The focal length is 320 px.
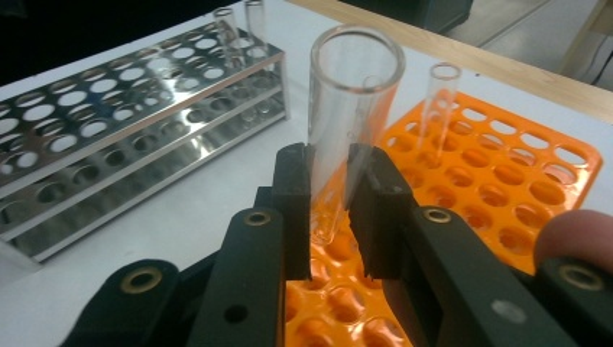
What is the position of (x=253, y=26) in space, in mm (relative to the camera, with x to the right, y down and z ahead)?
(-43, -120, 256)

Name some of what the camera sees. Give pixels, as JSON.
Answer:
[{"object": "clear glass test tube", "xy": [347, 109]}]

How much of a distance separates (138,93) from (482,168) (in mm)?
251

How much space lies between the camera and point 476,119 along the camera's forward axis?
0.903 feet

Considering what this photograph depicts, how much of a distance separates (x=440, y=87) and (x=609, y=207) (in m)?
0.19

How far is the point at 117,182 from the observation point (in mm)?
240

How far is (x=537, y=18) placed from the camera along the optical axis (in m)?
2.01

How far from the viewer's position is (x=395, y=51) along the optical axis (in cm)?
6.8

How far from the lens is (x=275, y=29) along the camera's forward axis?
1.514 feet

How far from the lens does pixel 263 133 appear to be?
1.015 feet

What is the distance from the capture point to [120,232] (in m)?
0.24

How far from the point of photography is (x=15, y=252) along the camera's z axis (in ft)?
0.67

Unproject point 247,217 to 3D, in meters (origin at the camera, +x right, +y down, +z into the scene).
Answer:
(-0.014, 0.010, 0.074)

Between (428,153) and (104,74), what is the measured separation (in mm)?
261

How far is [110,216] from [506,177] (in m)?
0.28

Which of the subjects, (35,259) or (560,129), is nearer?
(35,259)

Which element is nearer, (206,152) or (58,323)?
(58,323)

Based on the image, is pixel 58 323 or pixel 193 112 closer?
pixel 58 323
